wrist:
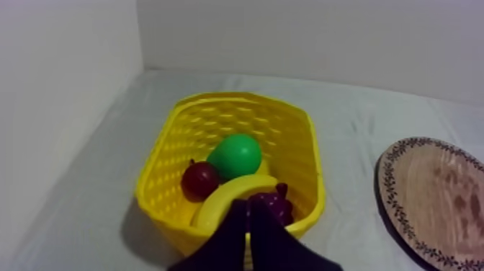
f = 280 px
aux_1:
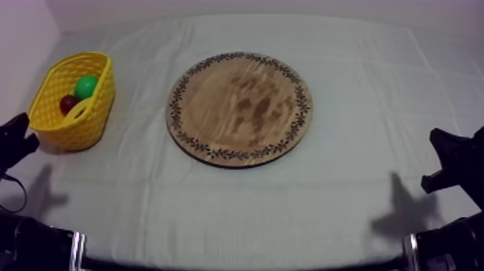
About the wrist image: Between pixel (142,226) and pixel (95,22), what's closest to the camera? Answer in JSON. {"estimate": "pixel (142,226)"}
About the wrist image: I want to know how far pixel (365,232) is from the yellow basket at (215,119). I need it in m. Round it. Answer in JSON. {"estimate_m": 0.27}
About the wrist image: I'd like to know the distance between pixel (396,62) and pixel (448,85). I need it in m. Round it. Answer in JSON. {"estimate_m": 0.19}
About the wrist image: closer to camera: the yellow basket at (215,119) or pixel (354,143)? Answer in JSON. {"estimate": "yellow basket at (215,119)"}
